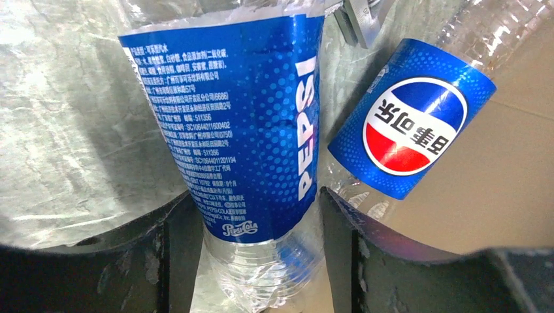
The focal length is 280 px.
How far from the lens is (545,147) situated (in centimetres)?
14.2

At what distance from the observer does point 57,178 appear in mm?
108

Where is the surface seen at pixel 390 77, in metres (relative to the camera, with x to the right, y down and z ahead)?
(0.062, -0.044, 0.153)

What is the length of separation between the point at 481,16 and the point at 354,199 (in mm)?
114

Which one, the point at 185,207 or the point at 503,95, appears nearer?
the point at 185,207

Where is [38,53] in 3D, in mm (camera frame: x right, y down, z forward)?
(-75, -33, 88)

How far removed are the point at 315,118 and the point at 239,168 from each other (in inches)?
1.24

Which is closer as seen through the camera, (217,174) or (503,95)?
(217,174)

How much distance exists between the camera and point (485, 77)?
136 millimetres

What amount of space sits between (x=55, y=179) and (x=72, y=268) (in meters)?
0.080

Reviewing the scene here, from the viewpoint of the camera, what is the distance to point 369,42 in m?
0.149

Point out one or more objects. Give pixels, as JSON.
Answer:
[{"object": "crumpled clear Pepsi bottle", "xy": [248, 130]}]

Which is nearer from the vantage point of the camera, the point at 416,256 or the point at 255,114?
the point at 416,256

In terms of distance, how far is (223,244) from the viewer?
111 mm

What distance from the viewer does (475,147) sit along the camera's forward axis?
165 mm

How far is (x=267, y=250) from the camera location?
0.114m

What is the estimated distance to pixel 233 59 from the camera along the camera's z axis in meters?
0.075

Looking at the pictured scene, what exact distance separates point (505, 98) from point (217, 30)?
0.174 meters
